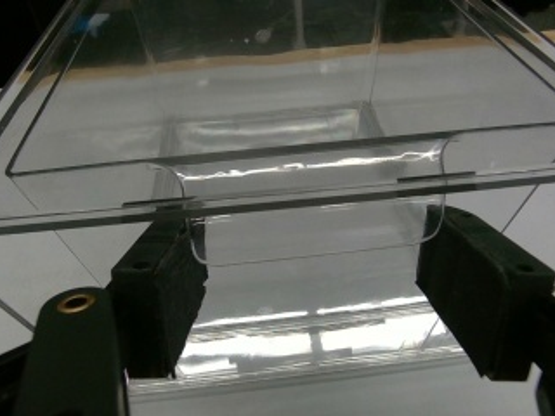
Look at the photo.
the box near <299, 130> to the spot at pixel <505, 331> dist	20.3 cm.
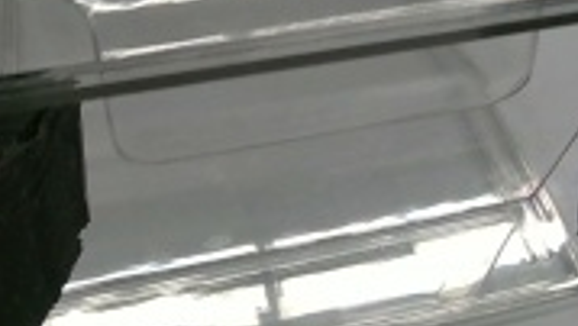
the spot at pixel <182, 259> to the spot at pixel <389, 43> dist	11.6 cm.
